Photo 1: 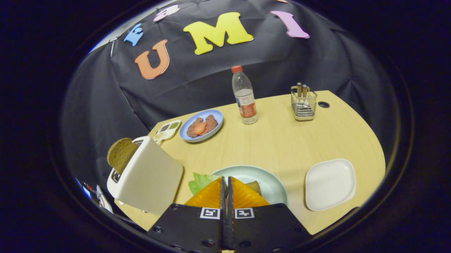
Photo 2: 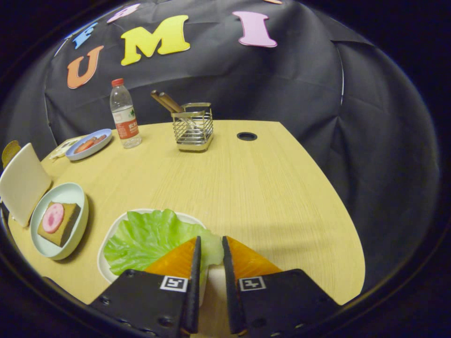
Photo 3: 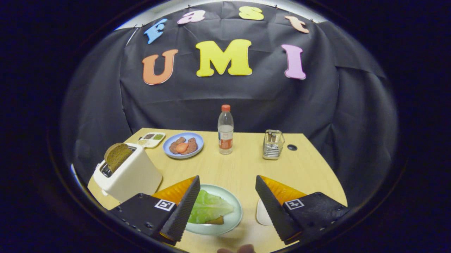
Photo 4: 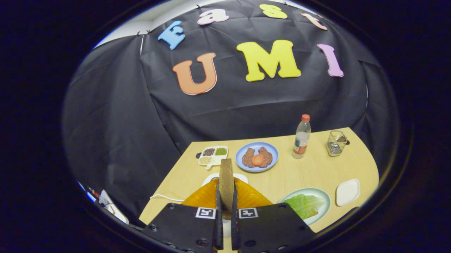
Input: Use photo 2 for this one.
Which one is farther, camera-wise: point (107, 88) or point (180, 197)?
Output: Of the two, point (107, 88) and point (180, 197), the farther is point (107, 88).
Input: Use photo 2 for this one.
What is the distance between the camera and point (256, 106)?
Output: Point (256, 106) lies at roughly 24.8 inches from the camera.
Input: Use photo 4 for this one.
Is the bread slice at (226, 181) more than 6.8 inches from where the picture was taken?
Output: No
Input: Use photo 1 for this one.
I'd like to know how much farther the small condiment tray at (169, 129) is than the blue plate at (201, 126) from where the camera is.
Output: The small condiment tray at (169, 129) sits deeper in the scene than the blue plate at (201, 126), by 4.0 inches.
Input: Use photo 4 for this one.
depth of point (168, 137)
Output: Judging by eye, point (168, 137) is 34.8 inches from the camera.
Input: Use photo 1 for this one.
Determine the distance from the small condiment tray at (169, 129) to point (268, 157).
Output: The distance separating the small condiment tray at (169, 129) and point (268, 157) is roughly 21.5 inches.
